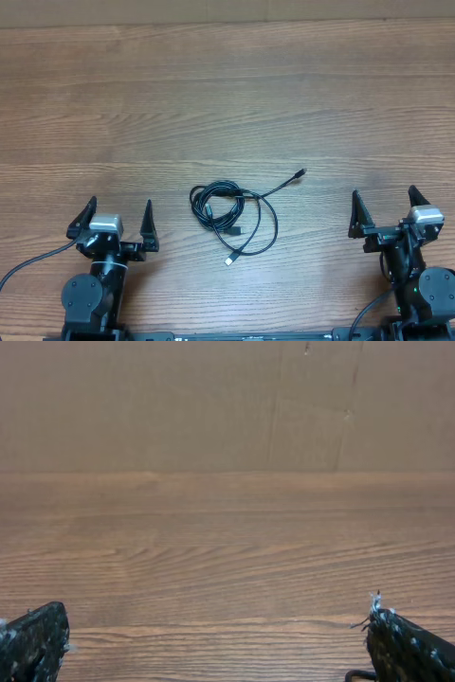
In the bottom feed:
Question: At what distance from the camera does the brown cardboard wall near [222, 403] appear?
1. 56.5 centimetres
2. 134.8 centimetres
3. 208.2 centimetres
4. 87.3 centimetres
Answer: 1

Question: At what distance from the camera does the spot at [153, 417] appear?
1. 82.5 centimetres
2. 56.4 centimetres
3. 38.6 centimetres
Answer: 2

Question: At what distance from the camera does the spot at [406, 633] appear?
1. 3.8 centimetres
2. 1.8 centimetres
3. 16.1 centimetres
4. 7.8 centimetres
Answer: 4

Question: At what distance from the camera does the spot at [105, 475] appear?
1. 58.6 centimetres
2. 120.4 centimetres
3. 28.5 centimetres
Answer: 1

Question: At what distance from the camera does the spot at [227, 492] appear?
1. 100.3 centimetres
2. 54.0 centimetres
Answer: 2

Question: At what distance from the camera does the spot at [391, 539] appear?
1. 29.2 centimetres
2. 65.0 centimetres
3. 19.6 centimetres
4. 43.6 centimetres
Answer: 4

